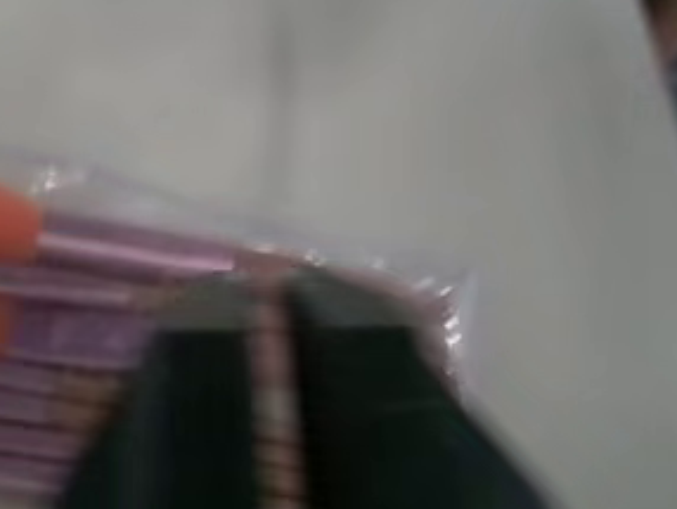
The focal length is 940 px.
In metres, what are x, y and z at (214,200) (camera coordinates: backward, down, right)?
(-0.205, -0.012, -0.028)

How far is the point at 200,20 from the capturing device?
243 mm

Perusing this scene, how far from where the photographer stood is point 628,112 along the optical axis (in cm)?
26.8

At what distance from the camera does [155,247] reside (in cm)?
18.7

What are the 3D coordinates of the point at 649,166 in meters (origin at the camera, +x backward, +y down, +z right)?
(-0.255, -0.023, 0.079)

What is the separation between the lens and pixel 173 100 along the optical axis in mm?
221

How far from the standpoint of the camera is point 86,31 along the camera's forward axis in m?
0.228

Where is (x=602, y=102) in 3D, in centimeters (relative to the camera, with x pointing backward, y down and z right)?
(-26.8, -4.2, 7.0)

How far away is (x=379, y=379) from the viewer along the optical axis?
0.246ft

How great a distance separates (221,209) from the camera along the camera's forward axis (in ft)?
0.670

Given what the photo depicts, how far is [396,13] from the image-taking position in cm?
26.9

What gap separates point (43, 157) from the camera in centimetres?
19.9
